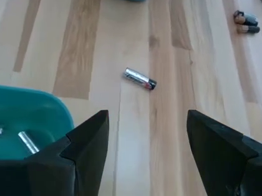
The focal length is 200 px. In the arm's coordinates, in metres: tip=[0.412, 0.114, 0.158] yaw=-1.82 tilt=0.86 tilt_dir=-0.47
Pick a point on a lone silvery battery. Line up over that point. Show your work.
Lone silvery battery: at (141, 79)
Spot straight below the gripper: (104, 157)
Gap right in the image ≈ 0.045 m
Gap up in the image ≈ 0.107 m
Image right, in the arm's axes = (cos(yaw), sin(yaw)) = (cos(-1.82), sin(-1.82)) = (-0.247, -0.969)
Image up, in the arm's axes = (-sin(yaw), cos(yaw)) = (0.969, -0.247)
Move = gap right × image right + gap up × image up = 0.045 × (-0.247, -0.969) + 0.107 × (0.969, -0.247) = (0.093, -0.070) m
New position = tip + move = (0.412, 0.114) + (0.093, -0.070) = (0.505, 0.044) m
Distance to move = √(0.093² + (-0.070)²) = 0.116 m
Already lined up (within 0.02 m)? 0.116 ≥ 0.02, so no
